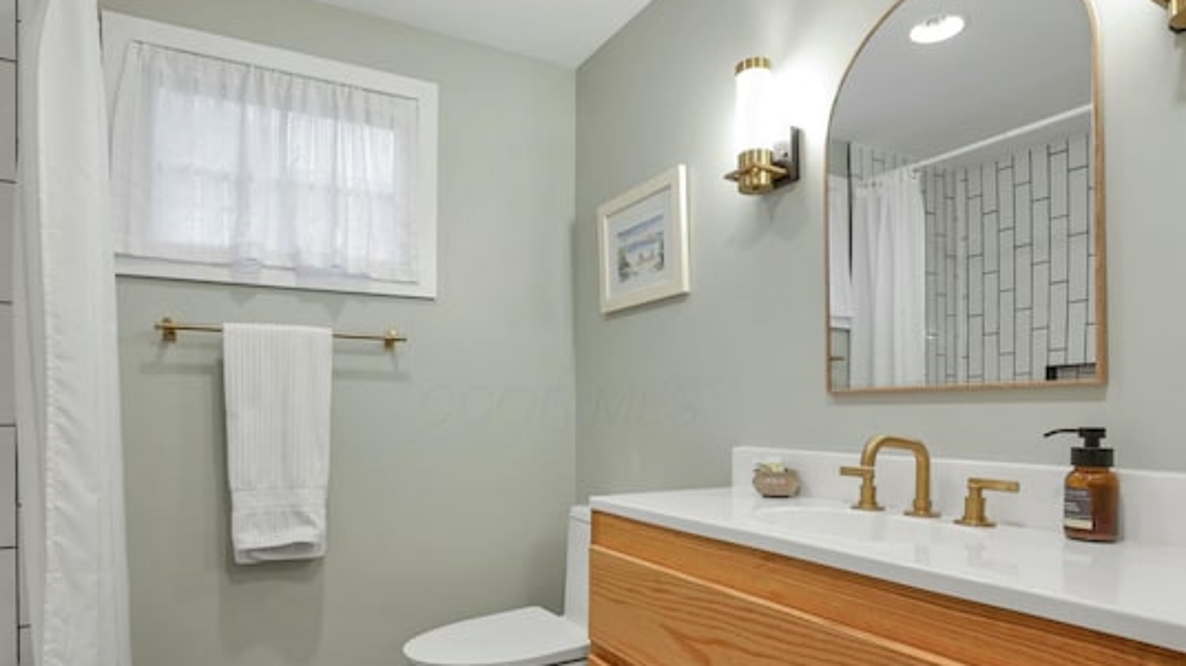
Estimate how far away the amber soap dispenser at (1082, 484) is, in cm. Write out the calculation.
Opposite edges: (1075, 427), (1099, 542)
True size ≈ 17.2 cm
Size in pixels = sqrt((1099 - 1075)^2 + (542 - 427)^2) = 117 px
Focal length ≈ 680 px
Distance from the camera = focal length * true size / size in pixels = 680 * 17.2 / 117 = 100.0 cm
